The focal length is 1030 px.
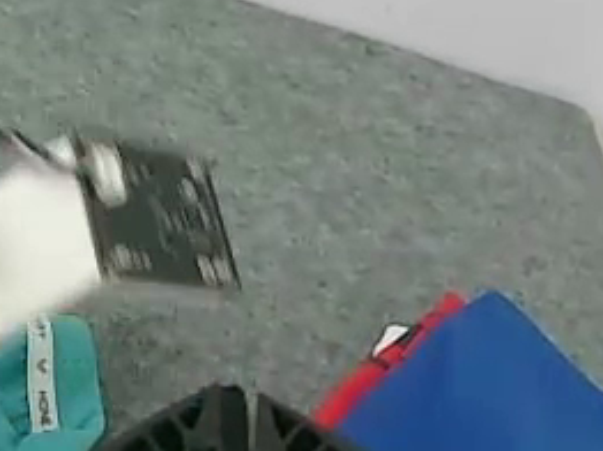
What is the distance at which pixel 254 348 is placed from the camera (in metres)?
0.464

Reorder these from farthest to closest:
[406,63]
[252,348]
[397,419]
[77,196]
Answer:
[406,63] > [252,348] > [397,419] > [77,196]

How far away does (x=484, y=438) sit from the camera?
0.418m

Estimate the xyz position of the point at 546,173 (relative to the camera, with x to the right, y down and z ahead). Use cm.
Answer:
(15.9, -3.4, 67.2)

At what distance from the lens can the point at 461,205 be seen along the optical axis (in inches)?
23.87

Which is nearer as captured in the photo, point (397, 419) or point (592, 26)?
point (397, 419)

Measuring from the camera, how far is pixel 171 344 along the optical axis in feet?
1.458

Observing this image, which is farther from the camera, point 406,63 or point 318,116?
point 406,63

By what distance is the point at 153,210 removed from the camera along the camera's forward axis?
24.1cm

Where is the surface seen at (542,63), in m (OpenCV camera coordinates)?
(0.165, -0.111, 0.713)

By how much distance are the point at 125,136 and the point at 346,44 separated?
0.197 m

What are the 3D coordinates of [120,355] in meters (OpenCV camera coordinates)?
(-0.075, 0.054, 0.428)

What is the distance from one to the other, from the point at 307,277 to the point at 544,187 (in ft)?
0.718

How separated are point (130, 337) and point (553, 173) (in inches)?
13.66

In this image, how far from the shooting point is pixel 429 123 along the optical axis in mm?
644

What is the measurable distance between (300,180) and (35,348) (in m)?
0.204

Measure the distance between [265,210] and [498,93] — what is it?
9.81 inches

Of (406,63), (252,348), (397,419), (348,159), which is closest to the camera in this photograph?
(397,419)

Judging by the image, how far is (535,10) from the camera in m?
0.673

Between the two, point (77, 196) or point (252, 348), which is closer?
point (77, 196)

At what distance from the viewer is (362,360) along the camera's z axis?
49.0 centimetres

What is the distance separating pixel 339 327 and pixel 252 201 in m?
0.080

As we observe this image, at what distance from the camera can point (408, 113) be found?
0.641 metres
